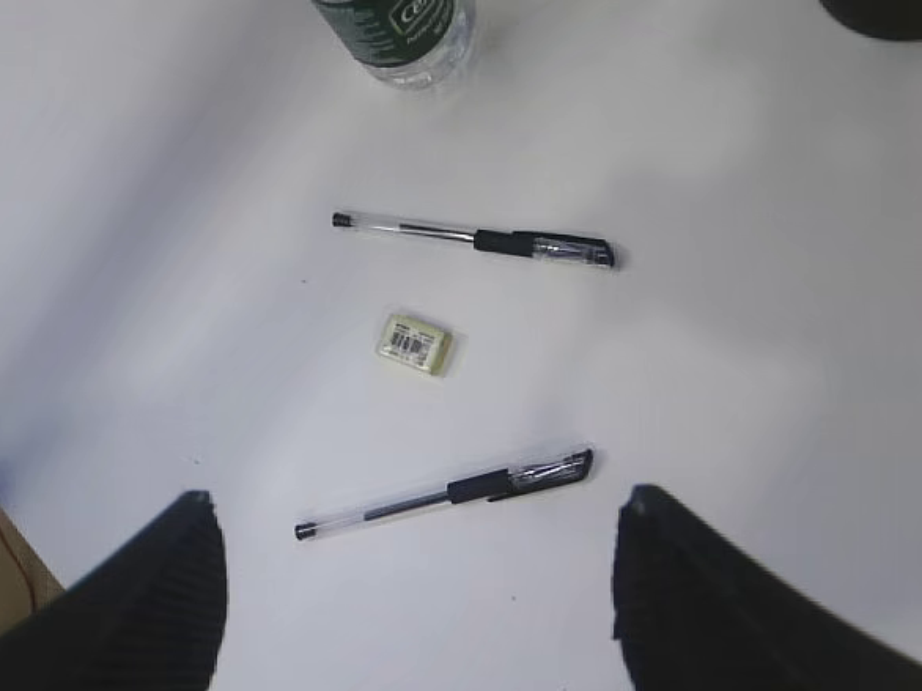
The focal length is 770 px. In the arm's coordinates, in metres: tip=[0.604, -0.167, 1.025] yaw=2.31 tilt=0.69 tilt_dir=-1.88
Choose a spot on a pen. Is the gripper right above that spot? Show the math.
Pen: at (504, 484)
Where the gripper would land: (609, 482)
Gap right in the picture ≈ -0.045 m
Gap up in the picture ≈ -0.001 m
Picture right, in the arm's axes = (cos(yaw), sin(yaw)) = (cos(2.31), sin(2.31)) = (-0.674, 0.739)
Picture up, in the arm's axes = (-sin(yaw), cos(yaw)) = (-0.739, -0.674)
Move = gap right × picture right + gap up × picture up = -0.045 × (-0.674, 0.739) + (-0.001) × (-0.739, -0.674) = (0.031, -0.033) m
Goal = tip + move = (0.604, -0.167) + (0.031, -0.033) = (0.635, -0.200) m
Distance to move = √(0.031² + (-0.033)²) = 0.045 m
Lined up (within 0.02 m)? 0.045 ≥ 0.02, so no
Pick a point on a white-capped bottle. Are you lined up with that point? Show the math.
White-capped bottle: at (409, 43)
Where the gripper would land: (609, 482)
Gap right in the picture ≈ -0.080 m
Gap up in the picture ≈ 0.208 m
Picture right, in the arm's axes = (cos(yaw), sin(yaw)) = (cos(2.31), sin(2.31)) = (-0.674, 0.739)
Picture up, in the arm's axes = (-sin(yaw), cos(yaw)) = (-0.739, -0.674)
Move = gap right × picture right + gap up × picture up = -0.080 × (-0.674, 0.739) + 0.208 × (-0.739, -0.674) = (-0.100, -0.199) m
Goal = tip + move = (0.604, -0.167) + (-0.100, -0.199) = (0.504, -0.366) m
Distance to move = √((-0.100)² + (-0.199)²) = 0.223 m
Lined up (within 0.02 m)? 0.223 ≥ 0.02, so no
